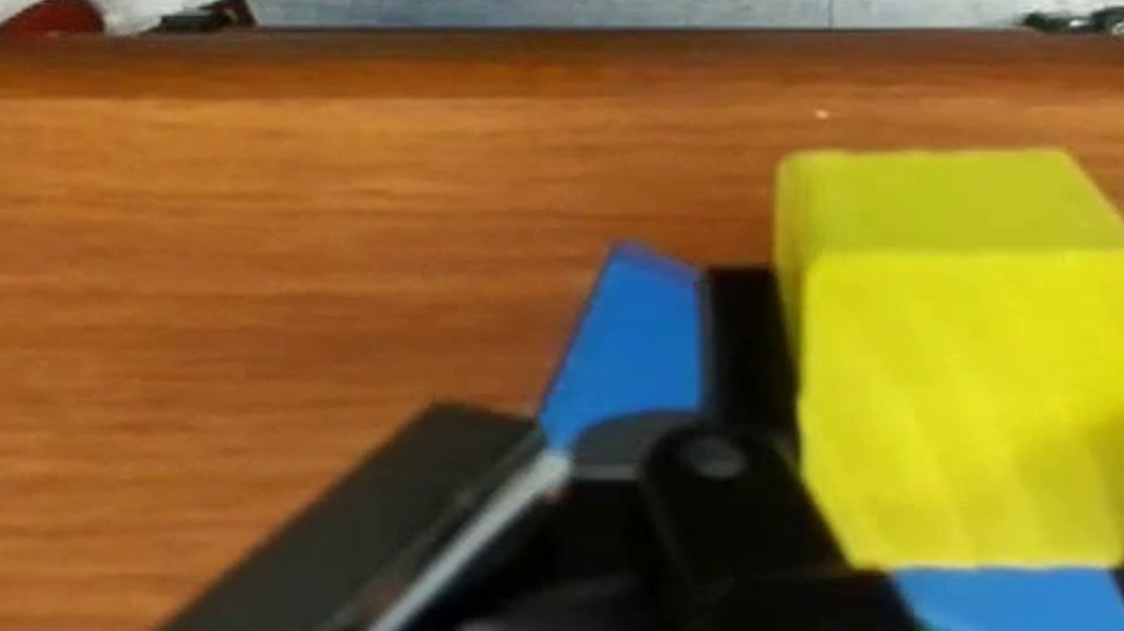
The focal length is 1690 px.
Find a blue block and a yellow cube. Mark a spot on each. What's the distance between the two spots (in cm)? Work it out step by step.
Blue block: pixel (1051, 620), depth ≈ 21.5 cm
Yellow cube: pixel (968, 268), depth ≈ 14.4 cm
Offset across the image ≈ 5.3 cm
Depth offset = 21.5 - 14.4 = 7.1 cm
Total distance = sqrt(offset across the image^2 + depth offset^2) = sqrt(5.3^2 + 7.1^2) = 8.9 cm
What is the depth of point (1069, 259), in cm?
14.4
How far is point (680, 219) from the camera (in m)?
0.253
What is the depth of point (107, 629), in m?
0.267
